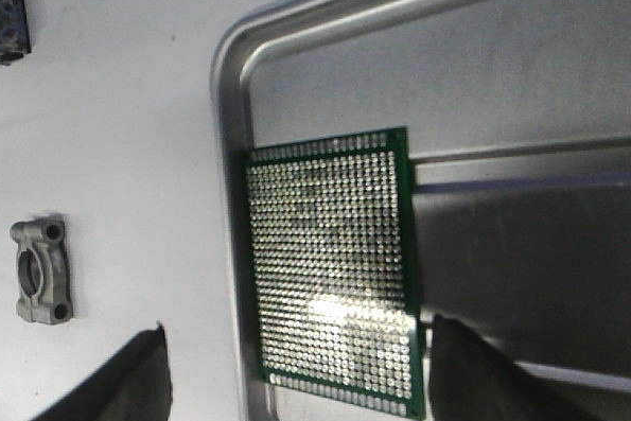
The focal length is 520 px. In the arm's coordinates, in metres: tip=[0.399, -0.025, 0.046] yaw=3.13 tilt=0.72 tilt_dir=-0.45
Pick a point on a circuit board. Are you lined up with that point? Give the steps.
Circuit board: at (335, 276)
Going straight down, the gripper lands at: (384, 325)
Error right in the image ≈ -0.016 m
Error up in the image ≈ 0.012 m
Image right, in the arm's axes = (cos(yaw), sin(yaw)) = (cos(3.13), sin(3.13)) = (-1.000, 0.012)
Image up, in the arm's axes = (-sin(yaw), cos(yaw)) = (-0.012, -1.000)
Move = error right × image right + error up × image up = -0.016 × (-1.000, 0.012) + 0.012 × (-0.012, -1.000) = (0.016, -0.012) m
Goal = tip + move = (0.399, -0.025) + (0.016, -0.012) = (0.415, -0.037) m
Distance to move = √(0.016² + (-0.012)²) = 0.02000 m
Lined up (within 0.02 m)? 0.02000 ≥ 0.02, so no
